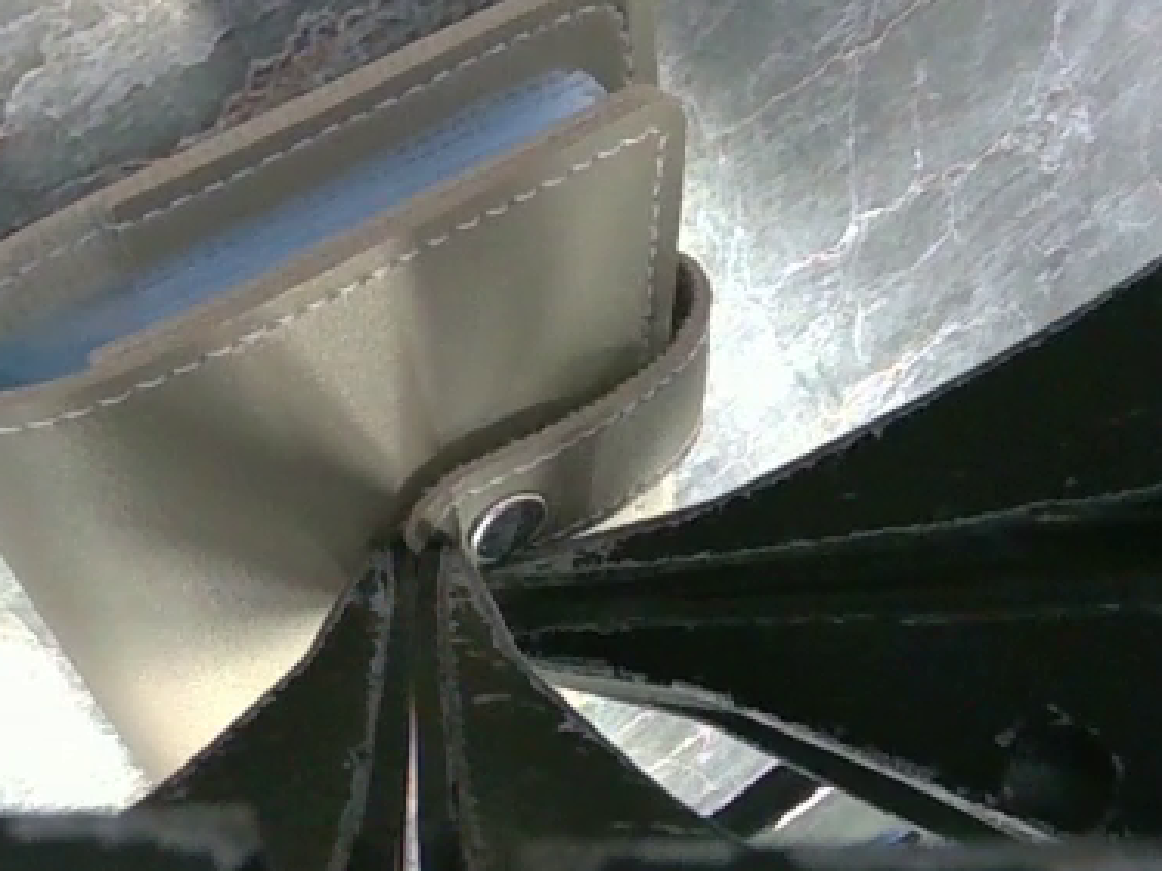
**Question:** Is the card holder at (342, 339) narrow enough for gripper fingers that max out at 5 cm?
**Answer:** No

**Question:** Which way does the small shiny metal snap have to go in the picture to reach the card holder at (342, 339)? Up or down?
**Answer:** Up

